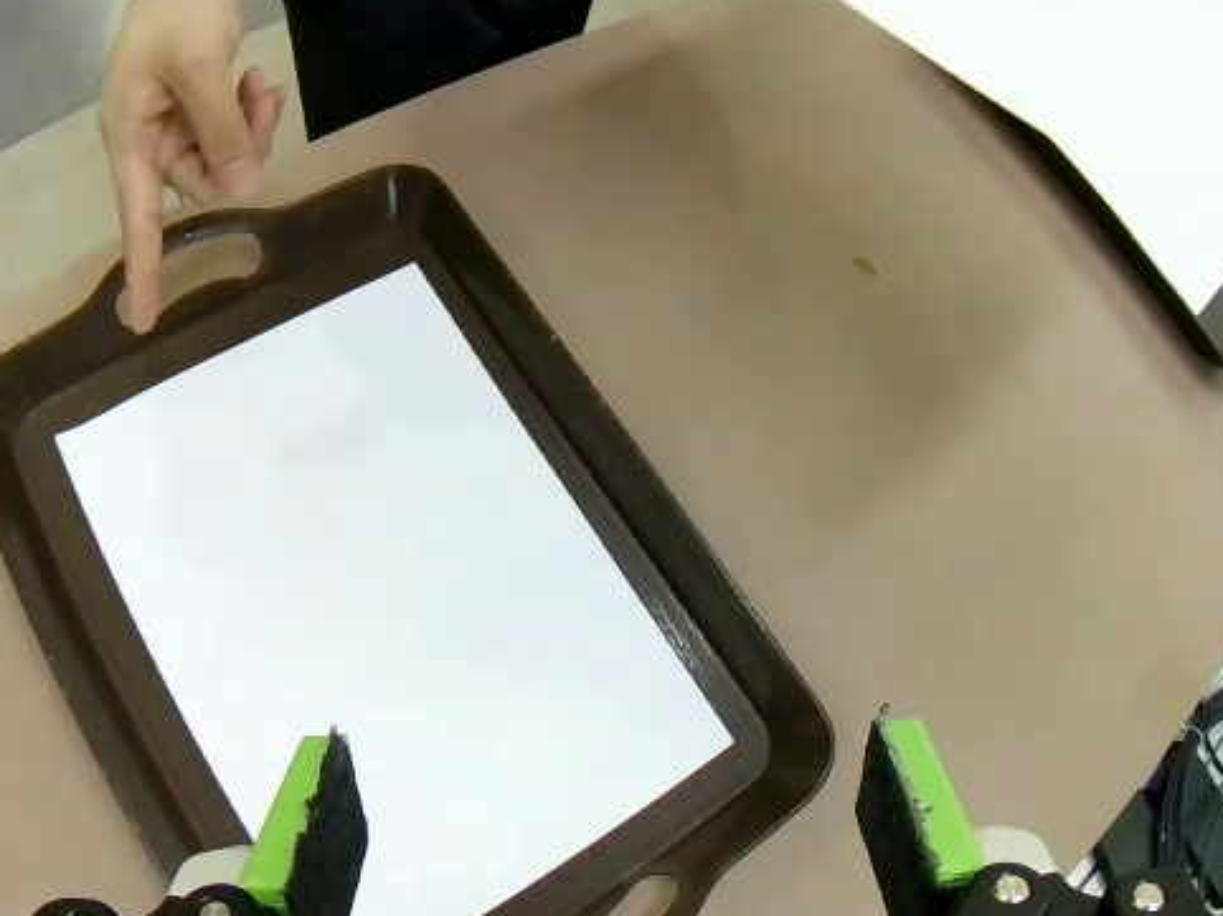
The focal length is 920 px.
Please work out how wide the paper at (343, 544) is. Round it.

0.21 m

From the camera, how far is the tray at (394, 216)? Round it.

Somewhere near 0.49 m.

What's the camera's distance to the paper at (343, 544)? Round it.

Around 0.42 m.

